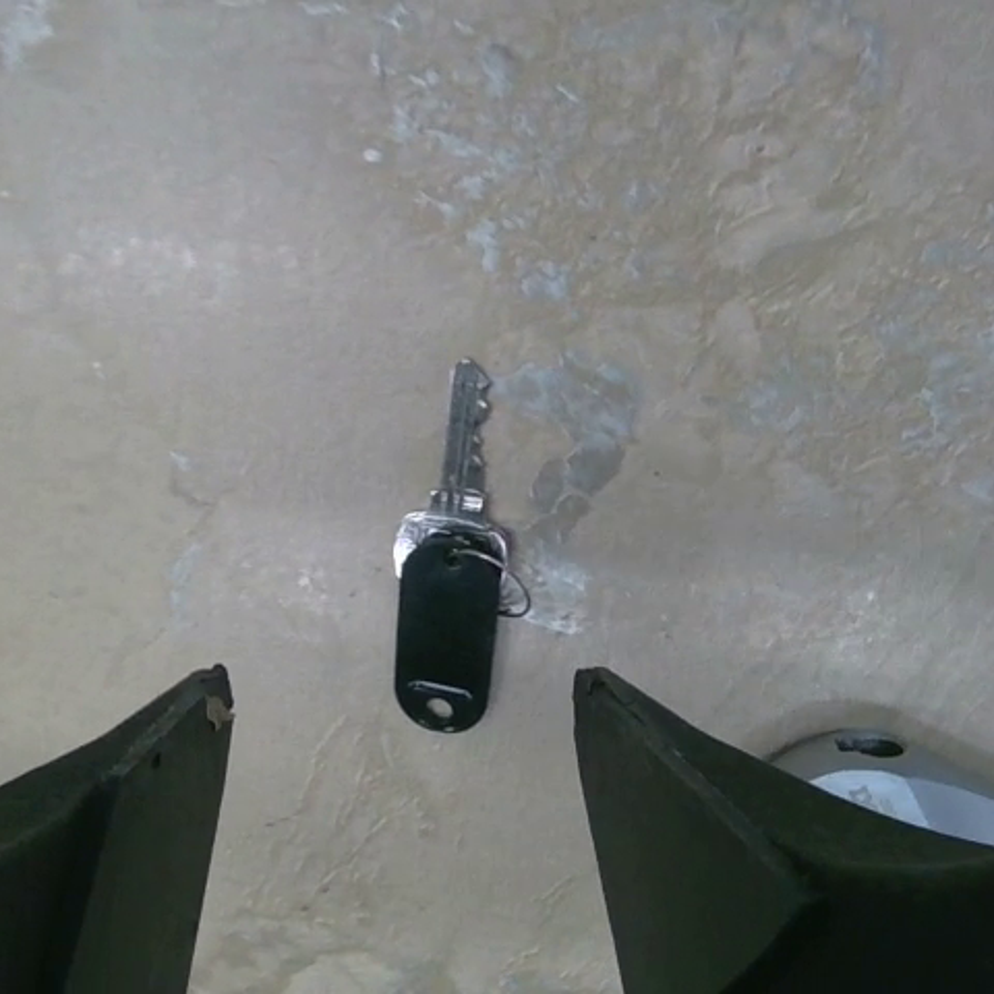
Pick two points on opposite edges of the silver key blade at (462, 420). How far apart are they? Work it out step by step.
True size ≈ 3.3 cm
Edges: (457, 513), (466, 358)
Size in the image = √((466 − 457)² + (513 − 358)²) = 155 px
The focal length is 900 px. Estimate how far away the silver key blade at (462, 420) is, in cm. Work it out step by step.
Distance = focal length × true size / size in the image = 900 × 3.3 / 155 = 19.2 cm
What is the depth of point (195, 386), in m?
0.198
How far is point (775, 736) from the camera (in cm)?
19.0
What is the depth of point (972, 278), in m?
0.157
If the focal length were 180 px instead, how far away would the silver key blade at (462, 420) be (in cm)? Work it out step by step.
Distance = focal length × true size / size in the image = 180 × 3.3 / 155 = 3.8 cm
